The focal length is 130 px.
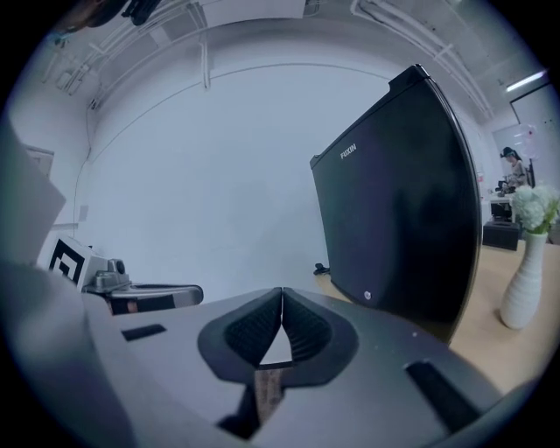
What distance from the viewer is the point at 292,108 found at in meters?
0.63

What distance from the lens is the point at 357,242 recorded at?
30.5cm

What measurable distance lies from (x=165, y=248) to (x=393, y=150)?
1032mm

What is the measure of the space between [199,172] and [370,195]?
771 millimetres

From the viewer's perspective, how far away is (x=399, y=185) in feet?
0.57

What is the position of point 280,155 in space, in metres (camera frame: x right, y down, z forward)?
(-0.010, -0.355, 0.638)

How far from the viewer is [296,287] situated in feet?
2.15

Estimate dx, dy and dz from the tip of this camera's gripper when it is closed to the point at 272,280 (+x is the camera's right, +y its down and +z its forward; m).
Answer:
(-0.045, 0.243, 0.550)

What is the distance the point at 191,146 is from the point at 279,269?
33.99 inches

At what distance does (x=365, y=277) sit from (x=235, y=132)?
864 mm

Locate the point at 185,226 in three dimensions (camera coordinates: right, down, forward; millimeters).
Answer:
(-536, 13, 632)

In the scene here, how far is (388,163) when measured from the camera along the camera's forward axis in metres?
0.18

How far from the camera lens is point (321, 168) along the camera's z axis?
1.275ft

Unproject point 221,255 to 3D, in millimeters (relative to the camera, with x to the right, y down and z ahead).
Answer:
(-316, 163, 643)

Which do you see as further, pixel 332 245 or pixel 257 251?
pixel 257 251

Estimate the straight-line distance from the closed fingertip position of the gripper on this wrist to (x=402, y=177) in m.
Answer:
0.25

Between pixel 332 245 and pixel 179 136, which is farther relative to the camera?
pixel 179 136

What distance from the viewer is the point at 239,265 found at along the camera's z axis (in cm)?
64.8

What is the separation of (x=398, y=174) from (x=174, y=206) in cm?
92.6

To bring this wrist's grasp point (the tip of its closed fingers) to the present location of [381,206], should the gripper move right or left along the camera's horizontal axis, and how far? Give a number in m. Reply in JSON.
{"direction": "right", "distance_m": 0.198}

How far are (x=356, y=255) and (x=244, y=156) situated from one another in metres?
0.67

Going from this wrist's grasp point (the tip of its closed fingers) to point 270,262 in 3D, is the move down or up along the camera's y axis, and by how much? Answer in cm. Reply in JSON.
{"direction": "down", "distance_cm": 14.6}

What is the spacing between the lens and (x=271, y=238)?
64.8 centimetres

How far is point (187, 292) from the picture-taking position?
0.403 ft
